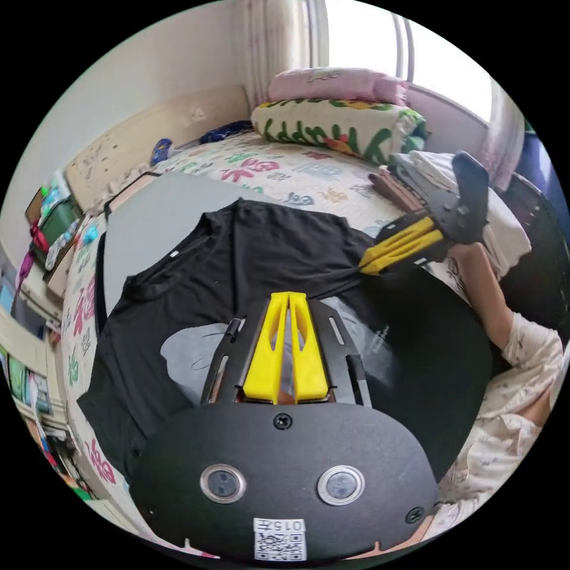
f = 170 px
Prompt: Depth of the surface at (382, 364) from the viewer?
A: 113 mm
B: 229 mm
Response: B: 229 mm

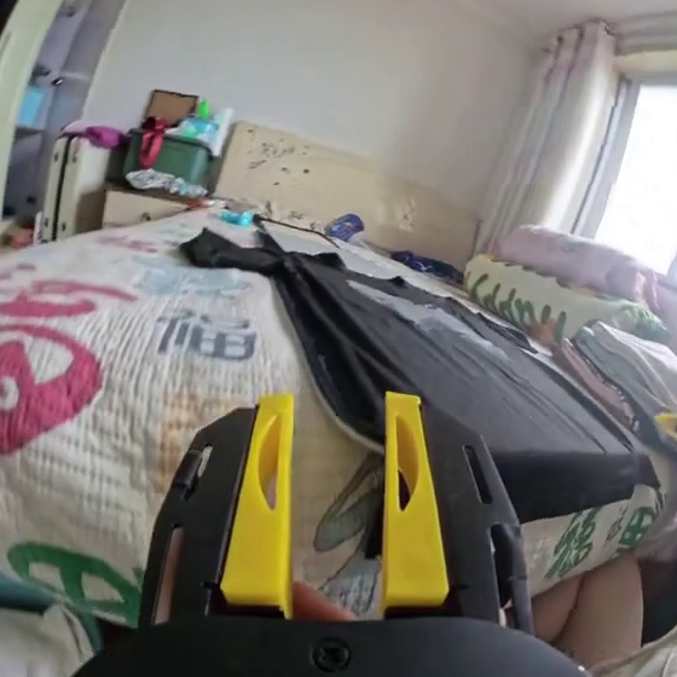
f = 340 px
Prompt: Depth of the surface at (304, 123) from the viewer?
A: 4321 mm
B: 2728 mm
Response: B: 2728 mm

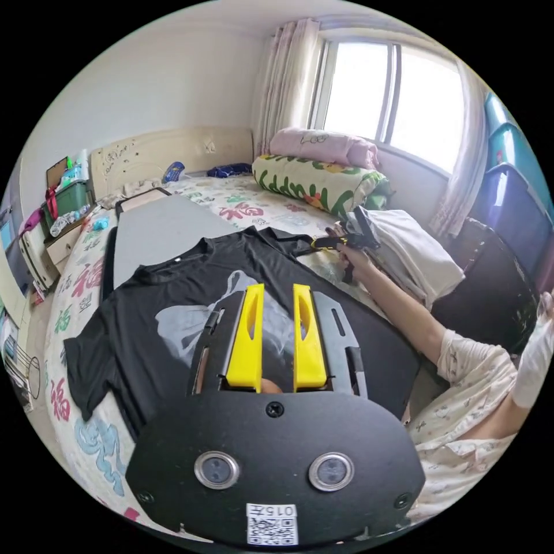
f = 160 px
Prompt: Depth of the surface at (169, 175) from the viewer?
A: 628 mm
B: 1006 mm
C: 391 mm
D: 1613 mm
Response: D: 1613 mm

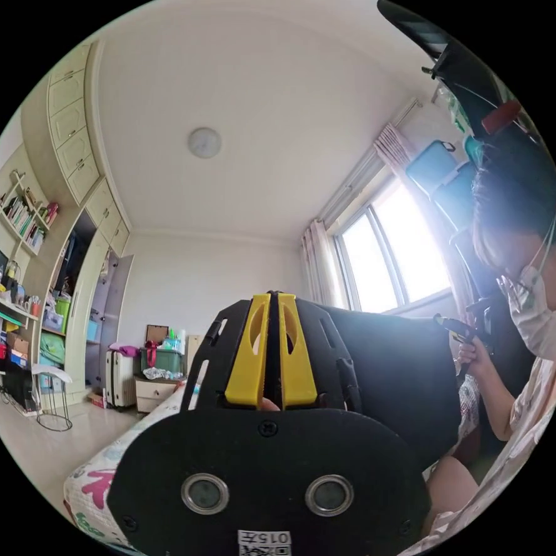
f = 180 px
Prompt: Depth of the surface at (312, 277) from the viewer?
A: 1098 mm
B: 3785 mm
C: 7029 mm
D: 2038 mm
Response: B: 3785 mm

